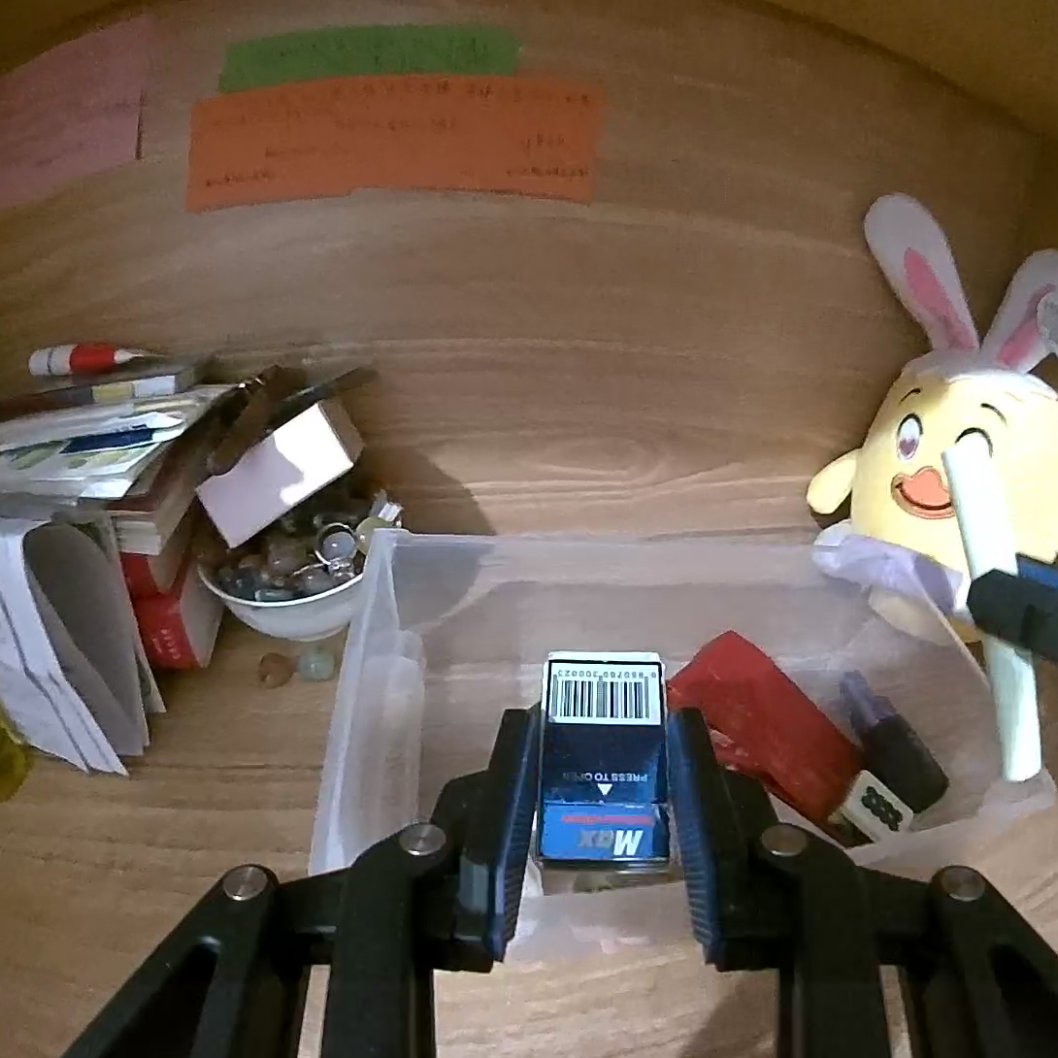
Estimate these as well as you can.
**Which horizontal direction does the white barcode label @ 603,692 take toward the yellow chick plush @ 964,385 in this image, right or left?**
right

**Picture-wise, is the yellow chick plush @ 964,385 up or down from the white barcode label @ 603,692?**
up

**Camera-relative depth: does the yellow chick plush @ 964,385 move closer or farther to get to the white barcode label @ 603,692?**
closer

